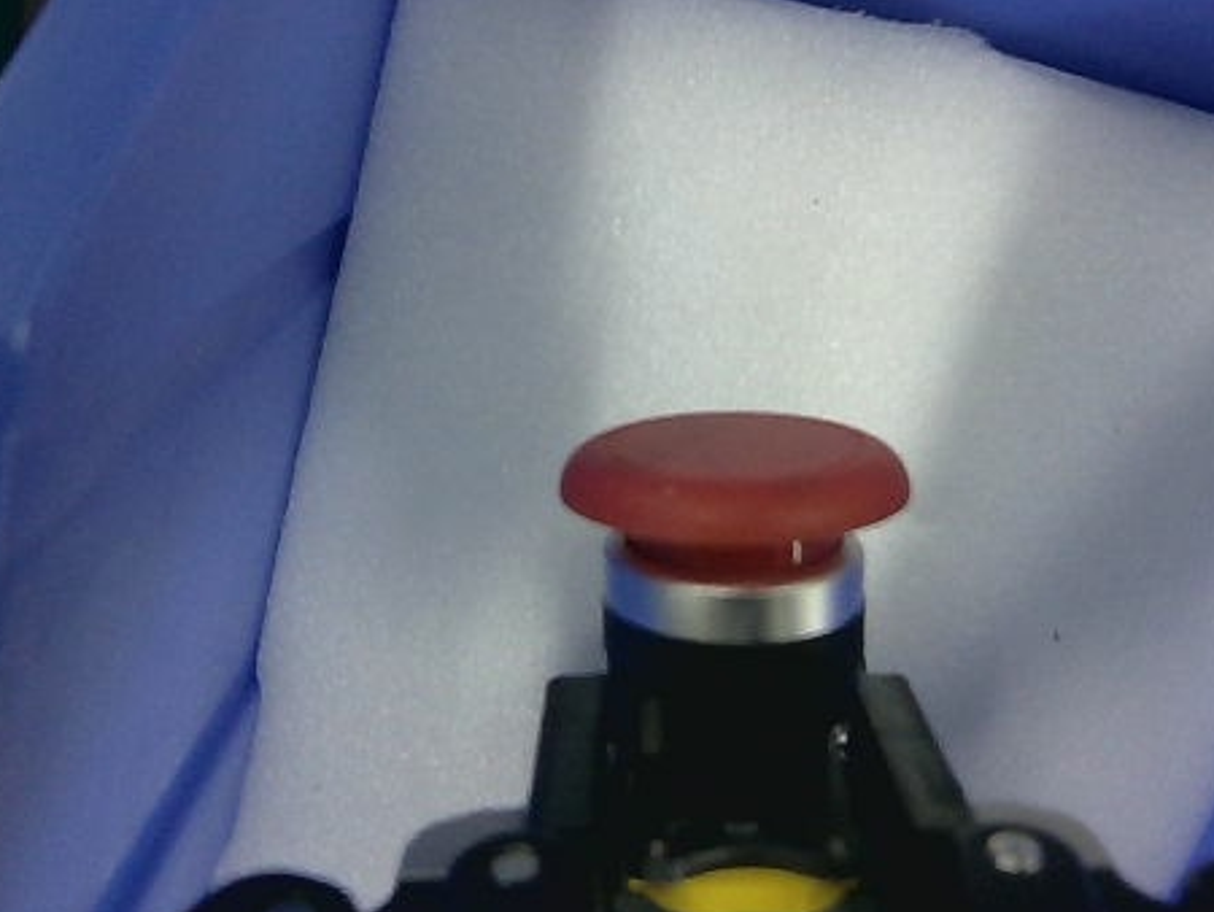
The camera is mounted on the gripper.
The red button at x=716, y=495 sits 0.140 metres from the camera.
